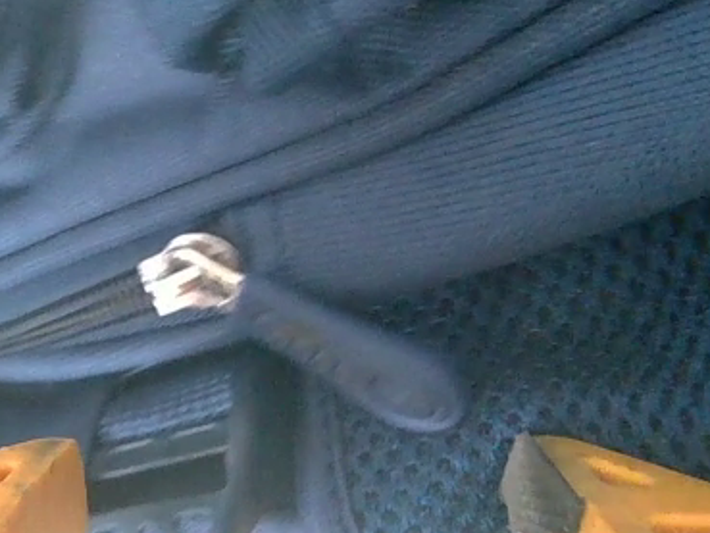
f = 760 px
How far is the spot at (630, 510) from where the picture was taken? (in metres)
Around 0.077 metres.

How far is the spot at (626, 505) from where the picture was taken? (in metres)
Around 0.078 metres.

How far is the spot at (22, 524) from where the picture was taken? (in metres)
Around 0.075 metres.

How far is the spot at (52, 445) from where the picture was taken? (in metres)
Around 0.087 metres.

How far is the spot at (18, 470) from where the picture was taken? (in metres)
Around 0.080 metres.

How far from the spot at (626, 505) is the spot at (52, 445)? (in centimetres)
Roughly 6.2 centimetres.

